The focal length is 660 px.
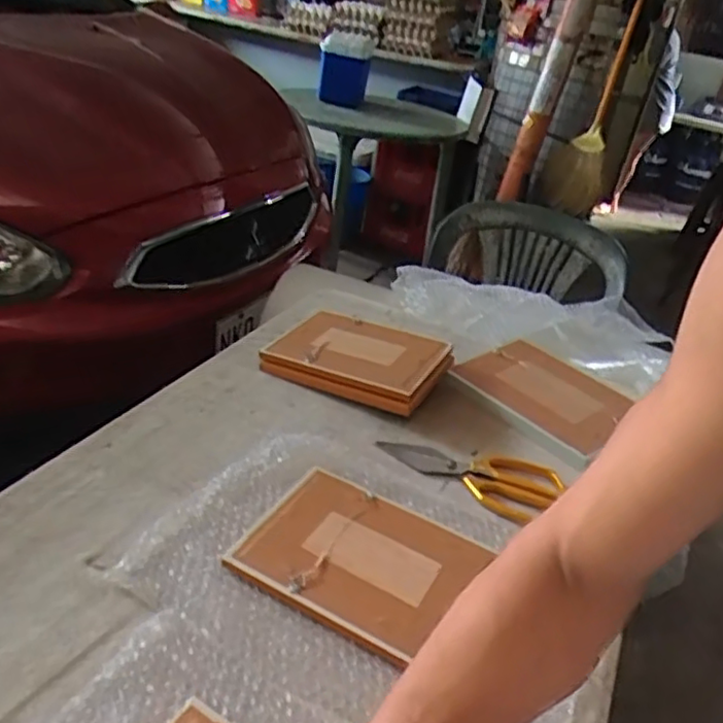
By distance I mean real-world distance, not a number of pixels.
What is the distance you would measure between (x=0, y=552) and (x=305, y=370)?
43.5 cm

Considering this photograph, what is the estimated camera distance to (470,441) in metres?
0.88

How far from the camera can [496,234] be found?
1.65 metres

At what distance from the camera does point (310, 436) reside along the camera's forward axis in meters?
0.81

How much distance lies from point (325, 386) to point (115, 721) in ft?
1.64

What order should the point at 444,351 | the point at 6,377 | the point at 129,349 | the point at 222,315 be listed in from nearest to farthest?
the point at 444,351
the point at 6,377
the point at 129,349
the point at 222,315

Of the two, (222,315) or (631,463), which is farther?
(222,315)

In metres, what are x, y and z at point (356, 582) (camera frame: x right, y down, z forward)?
(-0.004, 0.208, 0.624)

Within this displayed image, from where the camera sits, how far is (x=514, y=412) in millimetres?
933

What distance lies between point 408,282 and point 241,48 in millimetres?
1749

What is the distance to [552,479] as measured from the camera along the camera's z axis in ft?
2.68

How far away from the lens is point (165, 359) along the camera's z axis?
1.42m

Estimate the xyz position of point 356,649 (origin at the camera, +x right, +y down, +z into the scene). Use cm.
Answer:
(-0.4, 25.0, 57.6)

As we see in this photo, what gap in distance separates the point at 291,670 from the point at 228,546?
0.15 metres

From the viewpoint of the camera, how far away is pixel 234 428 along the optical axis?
82.7cm

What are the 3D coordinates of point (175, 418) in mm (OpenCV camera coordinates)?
(-232, 71, 829)

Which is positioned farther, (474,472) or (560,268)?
(560,268)

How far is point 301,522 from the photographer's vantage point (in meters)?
0.68

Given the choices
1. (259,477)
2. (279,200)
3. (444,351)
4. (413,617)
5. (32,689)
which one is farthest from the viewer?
(279,200)

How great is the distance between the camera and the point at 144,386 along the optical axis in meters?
1.42

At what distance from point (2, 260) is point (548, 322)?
1.02 m

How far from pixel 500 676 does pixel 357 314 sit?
77.1cm

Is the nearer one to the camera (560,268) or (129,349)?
(129,349)
